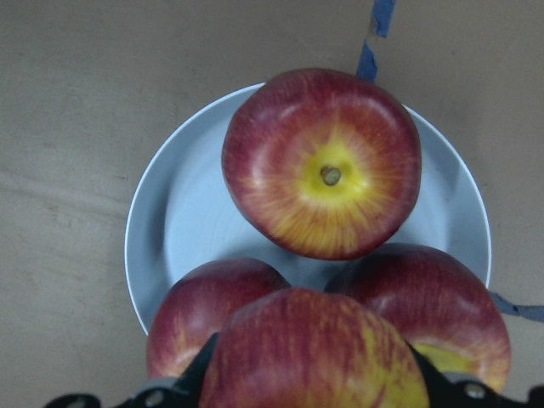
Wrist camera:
The range from the camera to the surface at (383,240) is 143 mm.
The surface at (328,81) has a depth from the camera of 136 mm.
The camera is separated from the surface at (134,95) by 206 mm.
The camera sees the surface at (194,363) at a depth of 117 mm.
The Euclidean distance from the surface at (134,95) to the surface at (264,298) measures 139 mm.
In this photo, of the surface at (56,218) and the surface at (264,298), the more distant one is the surface at (56,218).
The surface at (194,363) and the surface at (185,260) sit about 104 mm from each other.
